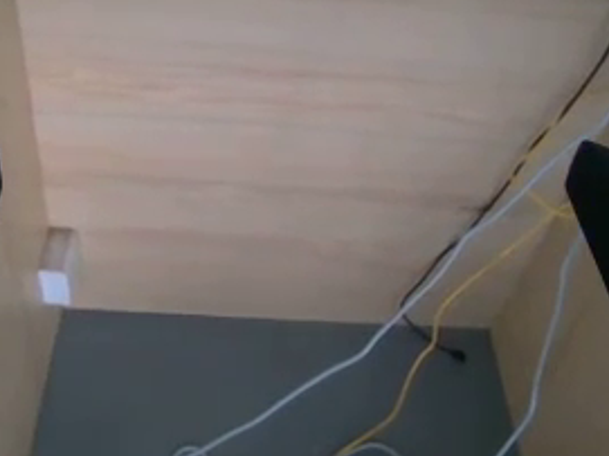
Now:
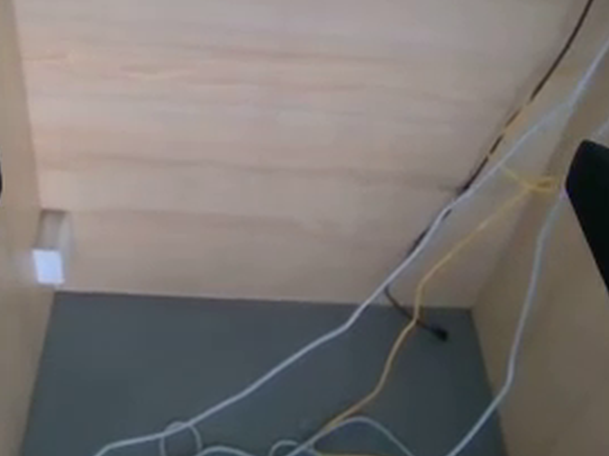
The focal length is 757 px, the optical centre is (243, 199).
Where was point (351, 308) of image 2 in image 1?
[369, 331]
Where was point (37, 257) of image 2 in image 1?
[42, 277]
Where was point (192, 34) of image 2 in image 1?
[204, 53]
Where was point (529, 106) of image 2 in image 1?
[555, 128]
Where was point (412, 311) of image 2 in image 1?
[430, 334]
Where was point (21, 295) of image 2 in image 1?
[25, 315]
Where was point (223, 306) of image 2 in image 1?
[235, 326]
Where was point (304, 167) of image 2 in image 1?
[319, 187]
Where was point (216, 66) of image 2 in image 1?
[230, 85]
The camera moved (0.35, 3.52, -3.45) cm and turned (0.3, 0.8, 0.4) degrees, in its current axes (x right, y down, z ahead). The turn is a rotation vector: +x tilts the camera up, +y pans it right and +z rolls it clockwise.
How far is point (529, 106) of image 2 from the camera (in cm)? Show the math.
In image 1: (555, 128)
Lens distortion: small
Corrected for the turn = (555, 128) rotated by (-0.3, -0.8, -0.4) degrees = (542, 130)
Shift in y = 130 - 106 = 24 px
Pixels from centre = 130 - 199 = -69 px
Depth = (focal length * move down - pixels from centre * move ahead) / shift = (757 * 3.52 - (-69) * (-3.45)) / 24 = (2664.64 - 238.05) / 24 = 2426.59 / 24 = 101.1 cm
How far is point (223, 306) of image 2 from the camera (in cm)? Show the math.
In image 1: (235, 326)
Lens distortion: small
Corrected for the turn = (235, 326) rotated by (-0.3, -0.8, -0.4) degrees = (225, 330)
Shift in y = 330 - 306 = 24 px
Pixels from centre = 330 - 199 = 131 px
Depth = (focal length * move down - pixels from centre * move ahead) / shift = (757 * 3.52 - 131 * (-3.45)) / 24 = (2664.64 - (-451.95)) / 24 = 3116.59 / 24 = 129.9 cm
